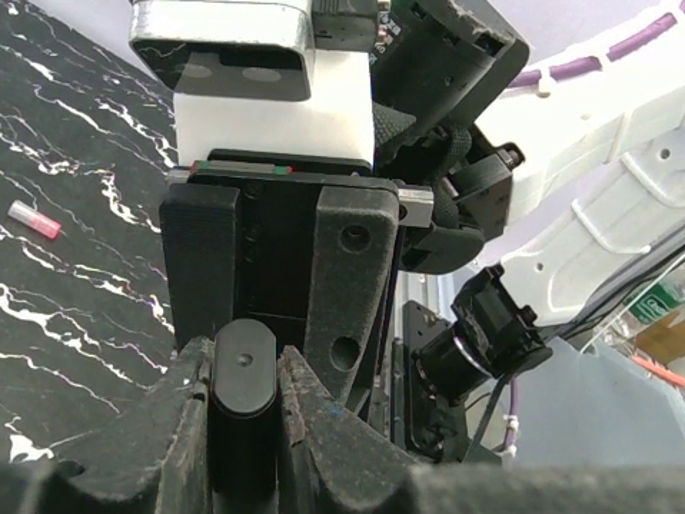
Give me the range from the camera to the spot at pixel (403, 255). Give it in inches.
11.7 in
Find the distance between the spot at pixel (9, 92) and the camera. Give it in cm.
54.0 cm
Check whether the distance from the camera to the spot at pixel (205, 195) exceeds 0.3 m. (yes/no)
no
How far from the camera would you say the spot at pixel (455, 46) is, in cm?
22.3 cm
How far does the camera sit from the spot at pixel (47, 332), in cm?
40.2 cm
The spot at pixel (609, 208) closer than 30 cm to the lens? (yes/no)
no
